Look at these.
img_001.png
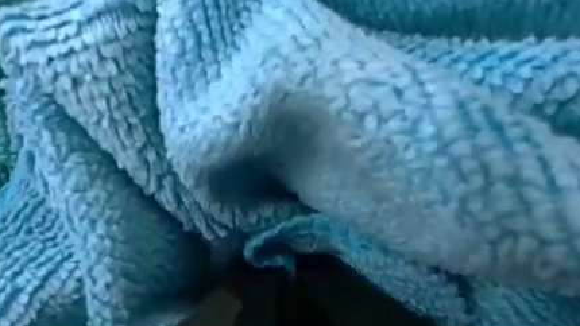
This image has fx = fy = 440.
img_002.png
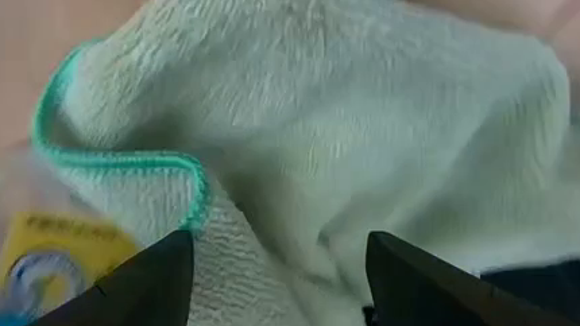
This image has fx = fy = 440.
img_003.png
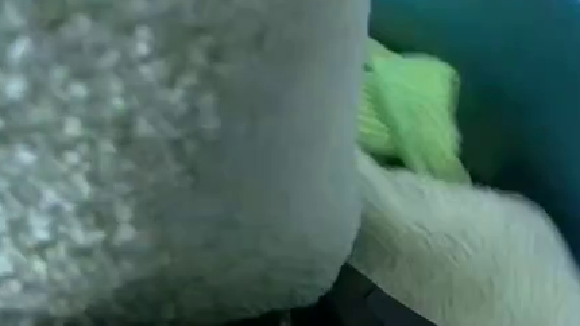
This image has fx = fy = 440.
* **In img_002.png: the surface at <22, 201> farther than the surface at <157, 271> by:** 3.3 cm.
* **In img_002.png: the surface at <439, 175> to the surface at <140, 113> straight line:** 9.2 cm.
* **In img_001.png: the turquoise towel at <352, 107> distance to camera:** 7.0 cm.
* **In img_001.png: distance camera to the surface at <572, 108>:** 7.4 cm.
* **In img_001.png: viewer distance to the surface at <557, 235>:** 6.9 cm.
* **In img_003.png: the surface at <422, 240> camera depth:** 10.2 cm.
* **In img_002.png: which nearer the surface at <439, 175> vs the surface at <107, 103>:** The surface at <107, 103>.
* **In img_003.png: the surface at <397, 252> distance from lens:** 10.0 cm.
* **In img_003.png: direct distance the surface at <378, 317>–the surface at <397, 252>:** 3.6 cm.
